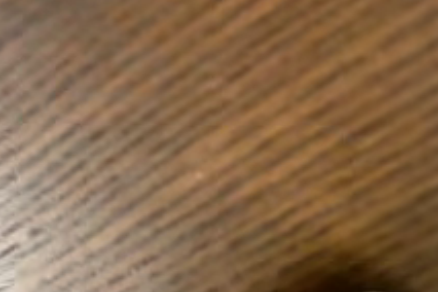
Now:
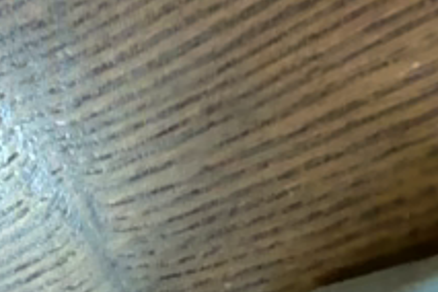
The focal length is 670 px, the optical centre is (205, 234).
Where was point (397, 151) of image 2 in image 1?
[202, 248]
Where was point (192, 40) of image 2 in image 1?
[8, 174]
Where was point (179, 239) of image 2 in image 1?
out of view
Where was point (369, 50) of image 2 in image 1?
[159, 166]
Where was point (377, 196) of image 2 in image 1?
[194, 288]
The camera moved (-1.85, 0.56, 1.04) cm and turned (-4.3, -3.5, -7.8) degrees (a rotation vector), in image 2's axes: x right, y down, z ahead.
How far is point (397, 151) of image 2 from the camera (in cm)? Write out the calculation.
In image 1: (202, 248)
Lens distortion: small
With the camera's turn undone = (202, 248) rotated by (4.3, 3.5, 7.8) degrees = (244, 200)
Shift in x = 244 - 397 = -153 px
Pixels from centre = 244 - 205 = 39 px
Depth = (focal length × move right - pixels from centre × move ahead) / shift = (670 × (-1.85) - 39 × 1.04) / (-153) = (-1239.5 - 40.56) / (-153) = -1280.06 / (-153) = 8.4 cm
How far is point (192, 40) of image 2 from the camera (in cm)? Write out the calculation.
In image 1: (8, 174)
Lens distortion: small
With the camera's turn undone = (8, 174) rotated by (4.3, 3.5, 7.8) degrees = (63, 101)
Shift in x = 63 - 192 = -129 px
Pixels from centre = 63 - 205 = -142 px
Depth = (focal length × move right - pixels from centre × move ahead) / shift = (670 × (-1.85) - (-142) × 1.04) / (-129) = (-1239.5 - (-147.68)) / (-129) = -1091.82 / (-129) = 8.5 cm
